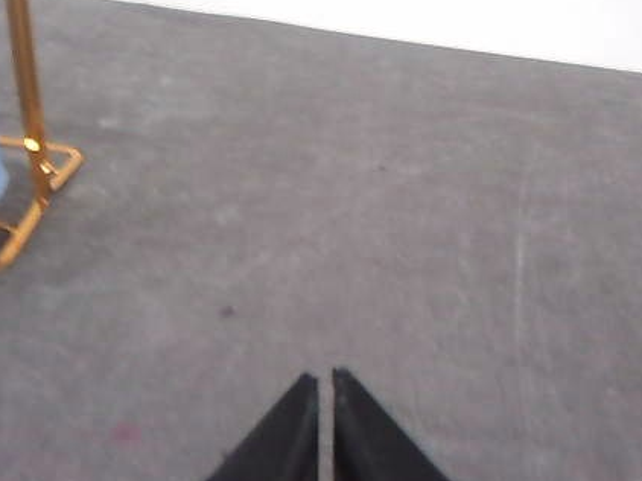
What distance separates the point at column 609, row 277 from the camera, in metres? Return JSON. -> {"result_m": 0.377}
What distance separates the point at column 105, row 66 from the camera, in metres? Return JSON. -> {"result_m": 0.549}
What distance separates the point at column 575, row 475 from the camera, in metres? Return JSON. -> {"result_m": 0.263}
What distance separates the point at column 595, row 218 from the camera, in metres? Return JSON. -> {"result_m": 0.431}
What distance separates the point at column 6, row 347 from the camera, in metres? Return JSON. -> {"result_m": 0.283}
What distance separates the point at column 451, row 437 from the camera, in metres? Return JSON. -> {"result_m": 0.271}
